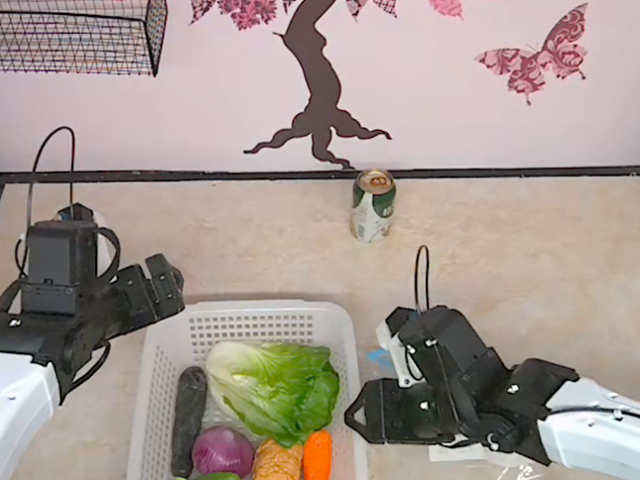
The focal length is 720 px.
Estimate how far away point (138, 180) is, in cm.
126.6
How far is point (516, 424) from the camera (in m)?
0.61
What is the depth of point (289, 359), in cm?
88.6
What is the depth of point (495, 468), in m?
0.91
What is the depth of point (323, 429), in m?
0.91
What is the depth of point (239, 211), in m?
1.20
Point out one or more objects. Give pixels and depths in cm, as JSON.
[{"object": "green beverage can", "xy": [372, 204], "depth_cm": 106.8}]
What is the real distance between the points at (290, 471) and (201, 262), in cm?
39.5
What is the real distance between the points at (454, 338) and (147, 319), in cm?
31.7
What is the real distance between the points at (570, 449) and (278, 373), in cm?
37.6
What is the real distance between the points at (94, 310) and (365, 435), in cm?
31.6
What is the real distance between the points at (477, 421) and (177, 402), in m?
0.44
